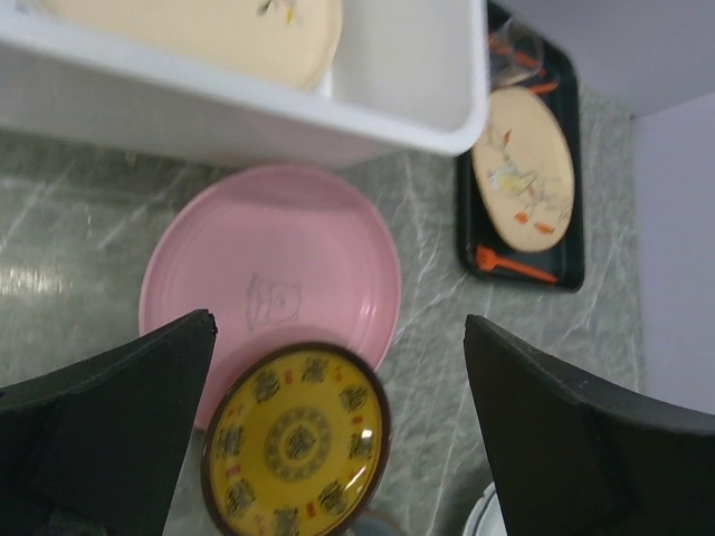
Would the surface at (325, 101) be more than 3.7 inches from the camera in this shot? Yes.
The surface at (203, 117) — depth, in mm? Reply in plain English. The camera sees the surface at (203, 117) at a depth of 205 millimeters.
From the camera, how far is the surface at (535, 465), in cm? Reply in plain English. Relative to the camera, the surface at (535, 465) sits at a depth of 9.0 centimeters.
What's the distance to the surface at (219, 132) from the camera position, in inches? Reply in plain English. From where the picture was taken, the surface at (219, 132) is about 8.9 inches away.
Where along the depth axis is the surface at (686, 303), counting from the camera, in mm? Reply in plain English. The range from the camera to the surface at (686, 303) is 715 millimeters.
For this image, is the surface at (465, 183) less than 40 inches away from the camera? Yes.
